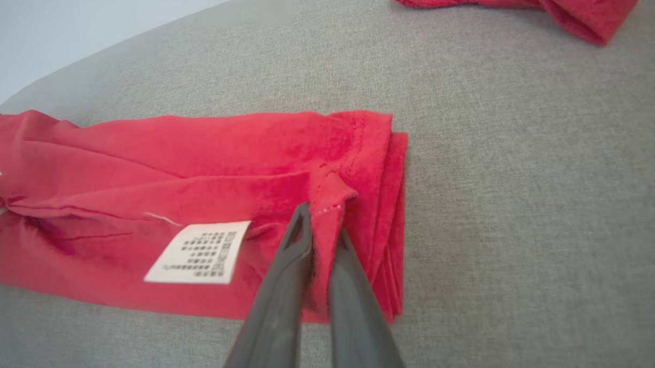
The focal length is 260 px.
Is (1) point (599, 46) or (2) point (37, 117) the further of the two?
(2) point (37, 117)

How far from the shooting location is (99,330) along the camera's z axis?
138mm

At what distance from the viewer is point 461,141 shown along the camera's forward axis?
127 millimetres

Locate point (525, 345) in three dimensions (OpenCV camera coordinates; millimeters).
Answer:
(68, 55, 84)

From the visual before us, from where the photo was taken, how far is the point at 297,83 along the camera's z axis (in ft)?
0.616

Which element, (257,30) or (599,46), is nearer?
(599,46)

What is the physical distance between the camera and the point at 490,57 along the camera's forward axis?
150mm

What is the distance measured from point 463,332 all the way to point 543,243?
0.153 feet

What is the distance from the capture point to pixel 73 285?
0.146 m

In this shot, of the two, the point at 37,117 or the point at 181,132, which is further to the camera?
the point at 37,117

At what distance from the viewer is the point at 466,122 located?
131 mm

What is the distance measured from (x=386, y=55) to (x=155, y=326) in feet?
0.683

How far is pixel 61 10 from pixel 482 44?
30.99 inches

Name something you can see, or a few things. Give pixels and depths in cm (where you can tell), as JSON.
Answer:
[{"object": "garment", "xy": [171, 150], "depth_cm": 17.0}, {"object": "label", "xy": [200, 253]}]

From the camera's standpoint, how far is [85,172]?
0.596ft

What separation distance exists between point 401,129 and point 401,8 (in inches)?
4.88

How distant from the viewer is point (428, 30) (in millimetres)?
181

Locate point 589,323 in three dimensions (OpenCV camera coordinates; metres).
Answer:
(0.090, 0.048, 0.083)
